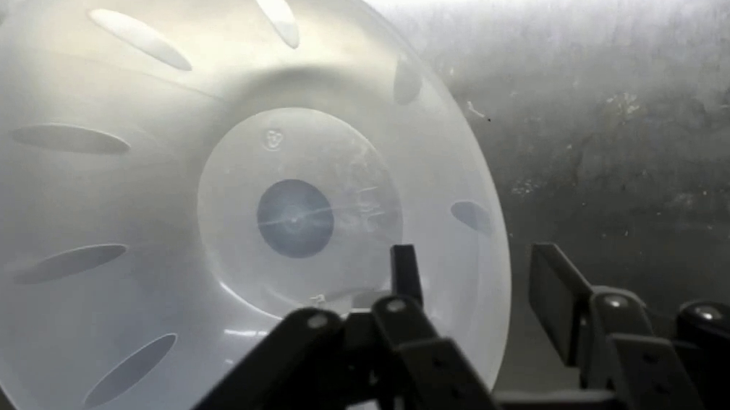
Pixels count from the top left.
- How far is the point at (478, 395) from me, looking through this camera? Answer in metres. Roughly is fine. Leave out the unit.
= 0.08
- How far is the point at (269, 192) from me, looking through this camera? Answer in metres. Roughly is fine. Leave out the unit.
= 0.23
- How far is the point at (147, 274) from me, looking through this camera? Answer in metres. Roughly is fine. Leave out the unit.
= 0.23
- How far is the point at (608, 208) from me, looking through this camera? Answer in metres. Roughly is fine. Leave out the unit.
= 0.21
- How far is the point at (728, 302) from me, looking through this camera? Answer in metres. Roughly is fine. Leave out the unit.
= 0.21
